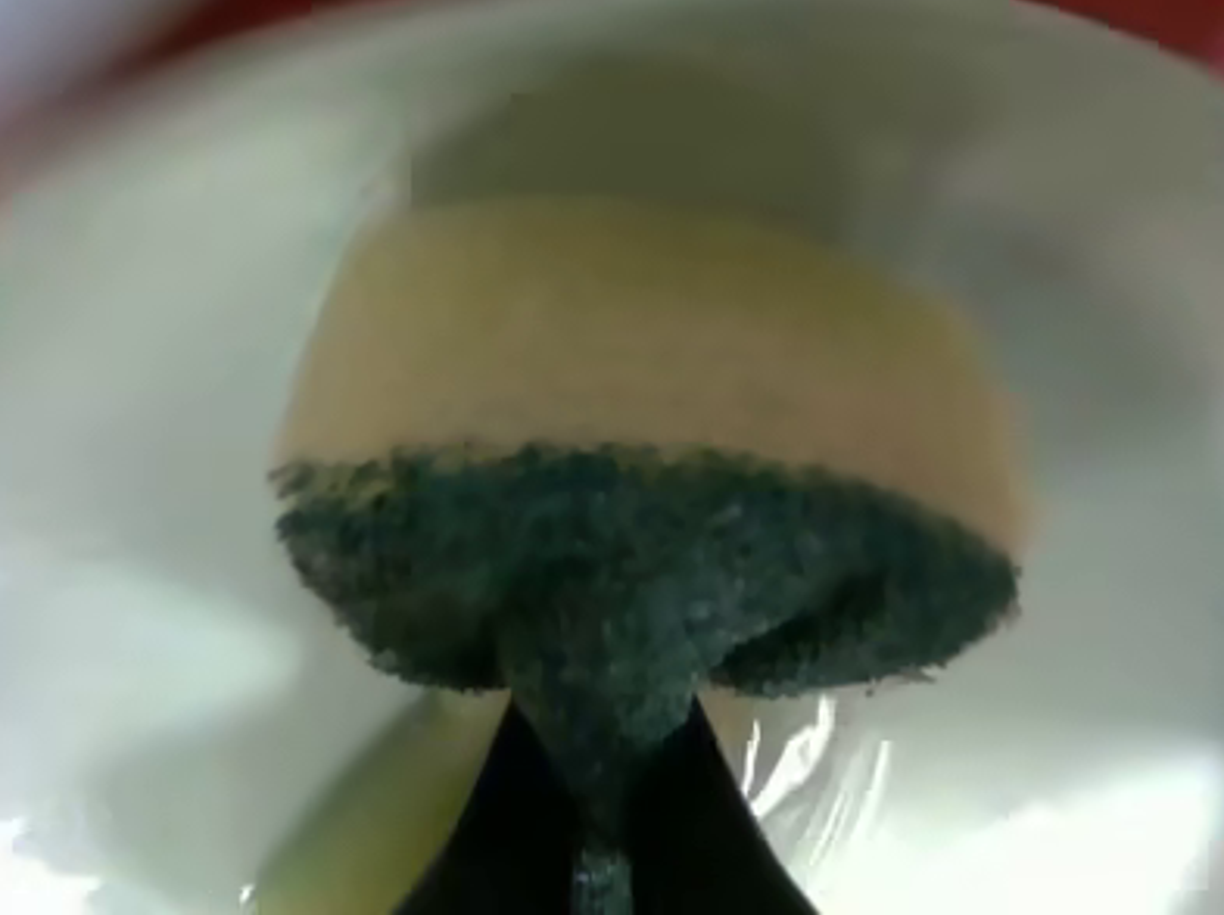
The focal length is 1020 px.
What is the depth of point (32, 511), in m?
0.093
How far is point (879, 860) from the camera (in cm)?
12.6
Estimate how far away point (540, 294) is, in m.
0.084
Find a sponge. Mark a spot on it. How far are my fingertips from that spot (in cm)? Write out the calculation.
Where the fingertips would meet: at (602, 715), depth ≈ 9.5 cm
Sponge: at (649, 490), depth ≈ 7.9 cm
Forward = object depth − fingertip depth = 7.9 − 9.5 = -1.6 cm
Right of the fingertips ≈ 0.4 cm
Down from the fingertips ≈ -2.3 cm
Total distance = √(forward² + right² + down²) = √((-1.6)² + 0.4² + (-2.3)²) = 2.8 cm
